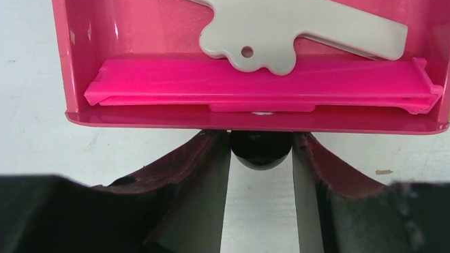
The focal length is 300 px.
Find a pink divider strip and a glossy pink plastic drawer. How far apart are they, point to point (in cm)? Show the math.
Pink divider strip: pixel (187, 79), depth ~ 12.9 cm
Glossy pink plastic drawer: pixel (84, 28), depth ~ 12.6 cm
Gap across the image ~ 4.9 cm
Depth gap = 12.9 - 12.6 = 0.3 cm
Straight-line distance = sqrt(gap across the image**2 + depth gap**2) = sqrt(4.9**2 + 0.3**2) = 4.9 cm
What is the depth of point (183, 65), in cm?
13.7
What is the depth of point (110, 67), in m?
0.136
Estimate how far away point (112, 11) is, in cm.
14.3
